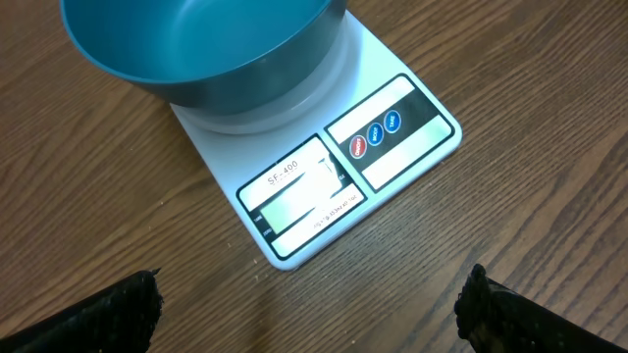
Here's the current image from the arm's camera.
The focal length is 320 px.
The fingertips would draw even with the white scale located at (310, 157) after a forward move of twelve centimetres.
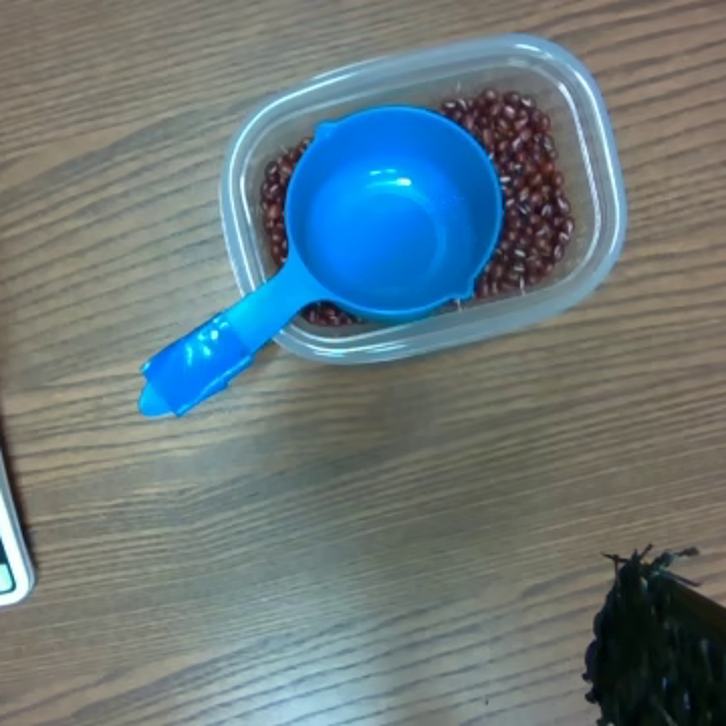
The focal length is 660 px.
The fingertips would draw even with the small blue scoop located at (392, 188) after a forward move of twenty-four centimetres.
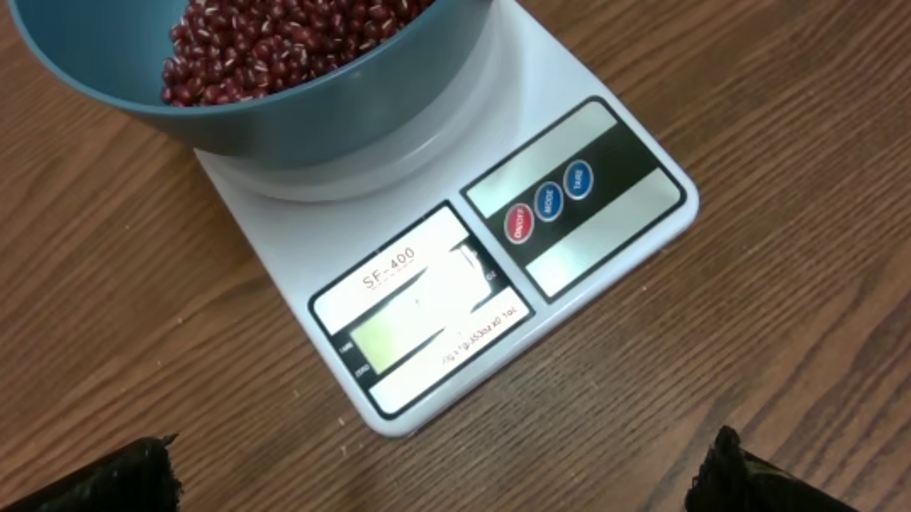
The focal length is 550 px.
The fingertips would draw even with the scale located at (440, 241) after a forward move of twelve centimetres.
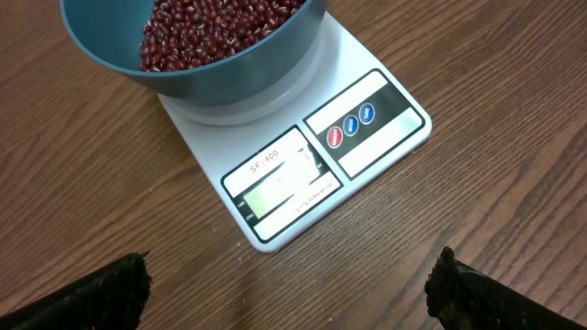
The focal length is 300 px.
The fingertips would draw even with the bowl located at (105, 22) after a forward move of fifteen centimetres.
